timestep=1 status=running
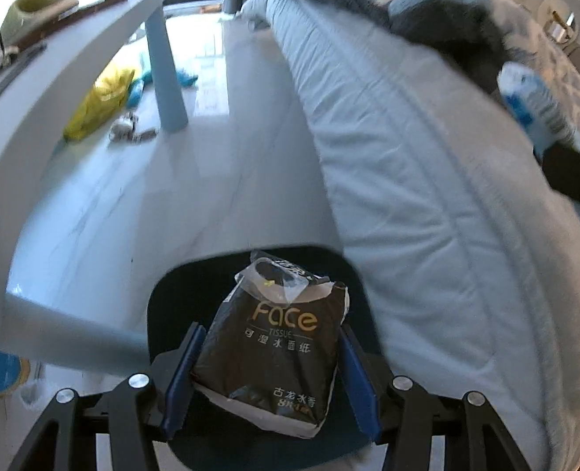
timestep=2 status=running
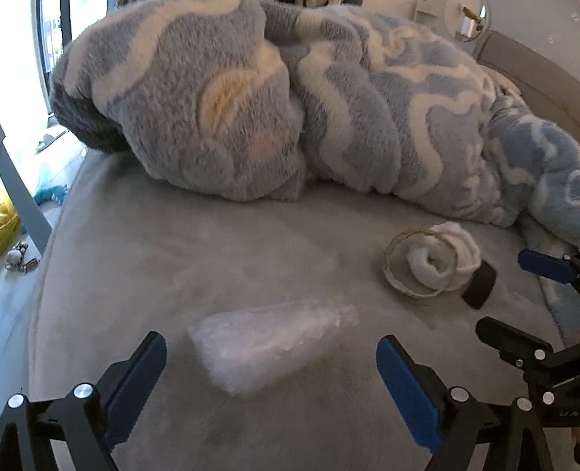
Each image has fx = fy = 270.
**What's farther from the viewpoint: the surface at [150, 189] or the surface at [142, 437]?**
The surface at [150, 189] is farther.

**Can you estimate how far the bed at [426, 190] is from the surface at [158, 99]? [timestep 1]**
About 718 millimeters apart.

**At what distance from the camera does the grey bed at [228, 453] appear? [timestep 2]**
It's roughly 81 millimeters from the lens.

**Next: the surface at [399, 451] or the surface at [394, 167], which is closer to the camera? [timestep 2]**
Closer: the surface at [399, 451]

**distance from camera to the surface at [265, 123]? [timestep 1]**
770 millimeters.

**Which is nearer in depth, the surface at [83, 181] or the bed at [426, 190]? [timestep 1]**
The nearer one is the bed at [426, 190].

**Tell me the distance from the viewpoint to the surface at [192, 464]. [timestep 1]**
The depth is 166 millimeters.

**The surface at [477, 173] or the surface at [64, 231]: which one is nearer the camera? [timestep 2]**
The surface at [64, 231] is in front.

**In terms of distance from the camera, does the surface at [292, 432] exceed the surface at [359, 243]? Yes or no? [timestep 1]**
No

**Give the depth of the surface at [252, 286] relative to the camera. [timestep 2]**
The surface at [252, 286] sits about 147 millimeters away.

